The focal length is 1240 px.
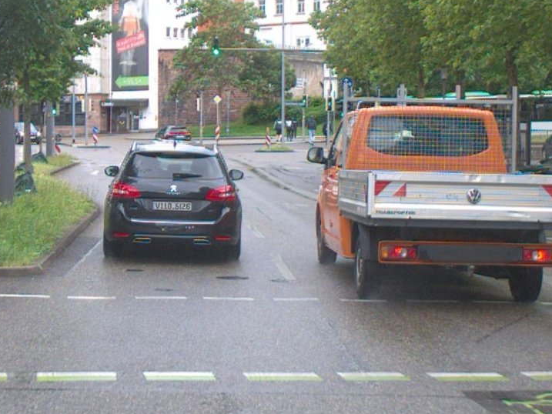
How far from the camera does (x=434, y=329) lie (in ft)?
35.5

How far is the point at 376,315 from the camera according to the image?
37.2 feet

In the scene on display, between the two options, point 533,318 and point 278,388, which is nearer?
point 278,388

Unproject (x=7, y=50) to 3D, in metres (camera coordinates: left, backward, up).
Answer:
(3.60, -16.39, 1.99)

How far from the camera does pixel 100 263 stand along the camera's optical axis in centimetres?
1528

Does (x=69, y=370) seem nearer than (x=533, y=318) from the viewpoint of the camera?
Yes

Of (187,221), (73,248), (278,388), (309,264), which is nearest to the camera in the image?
(278,388)

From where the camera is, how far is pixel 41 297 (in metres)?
11.9

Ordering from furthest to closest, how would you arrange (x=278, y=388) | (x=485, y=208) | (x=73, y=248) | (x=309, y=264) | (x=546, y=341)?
(x=73, y=248) > (x=309, y=264) > (x=485, y=208) > (x=546, y=341) > (x=278, y=388)

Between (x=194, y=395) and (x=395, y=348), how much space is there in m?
2.52

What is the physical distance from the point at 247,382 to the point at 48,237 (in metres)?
8.12

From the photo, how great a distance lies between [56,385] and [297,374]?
1725 millimetres

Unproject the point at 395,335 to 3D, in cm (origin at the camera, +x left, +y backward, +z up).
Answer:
(-98, -1051, -101)

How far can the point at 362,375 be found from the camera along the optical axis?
8.53 metres

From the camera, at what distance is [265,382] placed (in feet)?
26.8

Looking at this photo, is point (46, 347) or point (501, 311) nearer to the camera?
point (46, 347)

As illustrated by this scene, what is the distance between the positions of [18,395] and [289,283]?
6.40m

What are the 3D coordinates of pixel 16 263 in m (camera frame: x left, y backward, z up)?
(2.87, -13.63, -0.60)

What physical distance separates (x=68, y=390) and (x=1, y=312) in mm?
3105

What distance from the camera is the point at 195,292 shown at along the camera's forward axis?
12723 millimetres

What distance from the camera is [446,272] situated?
1277cm

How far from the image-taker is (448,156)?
13.6 metres

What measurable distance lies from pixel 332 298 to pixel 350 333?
2.53 meters
